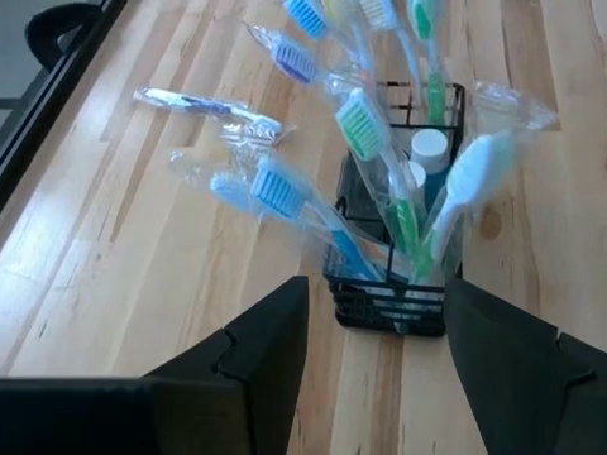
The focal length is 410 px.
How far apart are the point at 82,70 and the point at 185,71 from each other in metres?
0.141

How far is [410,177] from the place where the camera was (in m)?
0.220

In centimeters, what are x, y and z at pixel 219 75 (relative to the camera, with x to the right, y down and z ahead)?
(-9.5, -17.5, 48.0)

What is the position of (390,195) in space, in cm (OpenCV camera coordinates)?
(4.7, -1.7, 21.9)

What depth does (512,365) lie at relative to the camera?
68 millimetres

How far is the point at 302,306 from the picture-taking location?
9.4cm

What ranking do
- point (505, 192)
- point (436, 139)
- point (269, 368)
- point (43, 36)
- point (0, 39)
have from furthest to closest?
1. point (0, 39)
2. point (43, 36)
3. point (505, 192)
4. point (436, 139)
5. point (269, 368)

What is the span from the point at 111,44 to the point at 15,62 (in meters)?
2.065

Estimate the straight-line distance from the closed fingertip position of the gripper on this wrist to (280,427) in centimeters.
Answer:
4.2

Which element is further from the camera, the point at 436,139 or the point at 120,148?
the point at 120,148

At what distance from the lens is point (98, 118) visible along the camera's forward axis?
0.483 meters

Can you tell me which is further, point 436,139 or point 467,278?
point 467,278

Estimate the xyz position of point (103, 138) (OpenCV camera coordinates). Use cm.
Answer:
(-21.7, -9.7, 46.5)

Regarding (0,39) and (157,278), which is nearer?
(157,278)

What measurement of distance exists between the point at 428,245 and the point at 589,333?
0.160m

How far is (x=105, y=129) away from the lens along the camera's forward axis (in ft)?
1.546

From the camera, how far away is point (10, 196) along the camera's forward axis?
447mm

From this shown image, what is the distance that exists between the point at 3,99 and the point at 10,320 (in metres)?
2.079

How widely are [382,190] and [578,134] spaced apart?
10.00 inches

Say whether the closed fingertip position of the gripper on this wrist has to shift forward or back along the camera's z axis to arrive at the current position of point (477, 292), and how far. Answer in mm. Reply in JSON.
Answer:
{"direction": "back", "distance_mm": 18}

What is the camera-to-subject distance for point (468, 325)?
0.278ft

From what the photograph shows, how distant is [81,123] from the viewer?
48.5 centimetres

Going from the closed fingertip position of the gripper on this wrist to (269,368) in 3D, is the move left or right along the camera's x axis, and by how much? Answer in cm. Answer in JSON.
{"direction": "left", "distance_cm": 2.5}

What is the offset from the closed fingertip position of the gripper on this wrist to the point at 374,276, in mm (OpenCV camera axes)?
(22, 8, 126)

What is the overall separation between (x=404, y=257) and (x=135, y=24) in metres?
0.519

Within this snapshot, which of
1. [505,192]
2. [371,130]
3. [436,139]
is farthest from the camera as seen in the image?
[505,192]

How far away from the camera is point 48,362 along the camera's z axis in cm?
34.5
